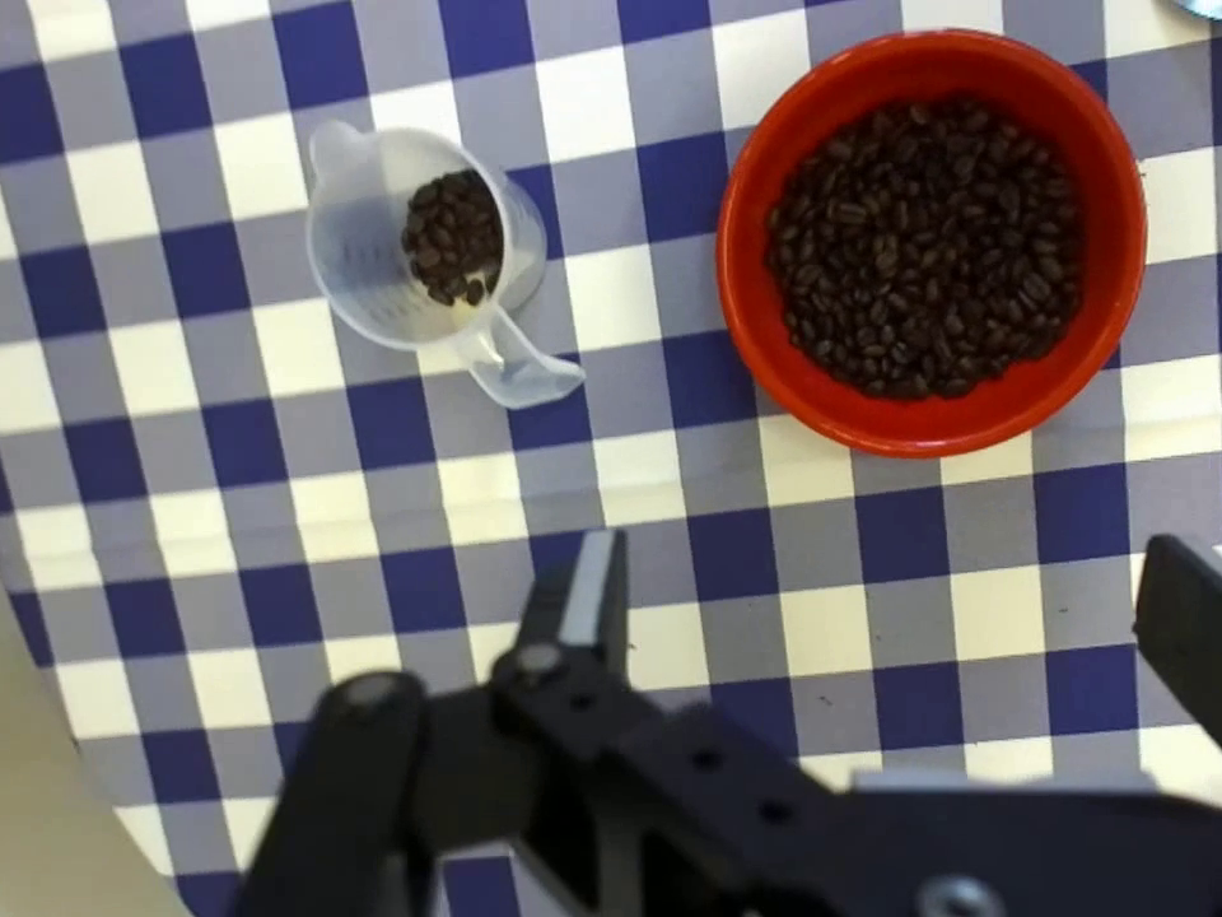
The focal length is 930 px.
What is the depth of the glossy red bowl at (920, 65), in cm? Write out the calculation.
Actual size ~ 16.0 cm
Edges: (717, 243), (1144, 243)
Size in pixels = 1144 - 717 = 427 px
Depth = focal length * actual size / size in pixels = 930 * 16.0 / 427 = 34.8 cm
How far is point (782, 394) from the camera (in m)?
0.375
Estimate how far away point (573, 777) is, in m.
0.103
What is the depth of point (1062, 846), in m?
0.090
